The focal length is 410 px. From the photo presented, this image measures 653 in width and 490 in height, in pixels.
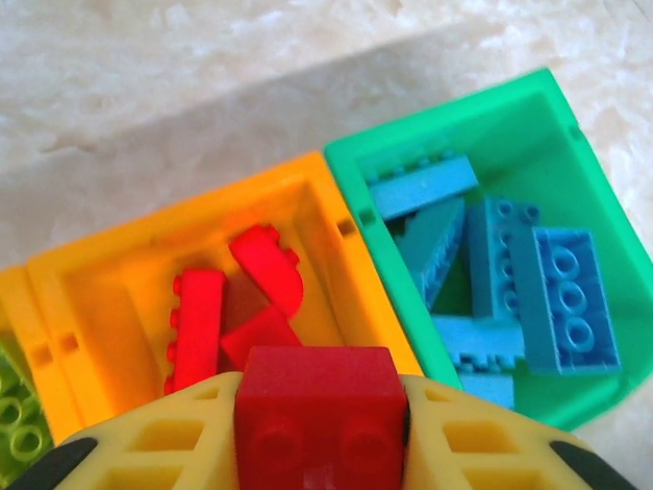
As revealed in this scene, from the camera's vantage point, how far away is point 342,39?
0.27m

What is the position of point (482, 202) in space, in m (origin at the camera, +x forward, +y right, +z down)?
(0.219, 0.083, -0.022)

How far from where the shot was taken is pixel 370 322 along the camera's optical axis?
6.50 inches

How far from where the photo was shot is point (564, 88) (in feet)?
0.96

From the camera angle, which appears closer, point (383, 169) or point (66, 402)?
point (66, 402)

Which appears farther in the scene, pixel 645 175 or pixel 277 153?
pixel 645 175

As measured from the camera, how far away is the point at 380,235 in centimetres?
16.9

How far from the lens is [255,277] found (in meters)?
0.20

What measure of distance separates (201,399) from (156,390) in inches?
5.51

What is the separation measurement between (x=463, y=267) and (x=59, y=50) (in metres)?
0.27

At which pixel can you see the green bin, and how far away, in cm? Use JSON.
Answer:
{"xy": [513, 129], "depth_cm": 21.3}

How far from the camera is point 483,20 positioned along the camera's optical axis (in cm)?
29.1

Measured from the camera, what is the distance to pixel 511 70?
0.946 ft

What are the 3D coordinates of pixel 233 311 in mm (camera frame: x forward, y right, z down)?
(226, -51, 37)

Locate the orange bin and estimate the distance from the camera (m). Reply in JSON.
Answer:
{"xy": [118, 307], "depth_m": 0.191}

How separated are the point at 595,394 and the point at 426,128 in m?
0.16

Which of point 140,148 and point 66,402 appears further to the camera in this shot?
point 140,148

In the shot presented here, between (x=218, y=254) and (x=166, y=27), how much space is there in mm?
148

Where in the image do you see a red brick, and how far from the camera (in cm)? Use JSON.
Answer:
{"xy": [316, 395], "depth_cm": 7.4}

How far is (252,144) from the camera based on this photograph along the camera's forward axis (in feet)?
0.81
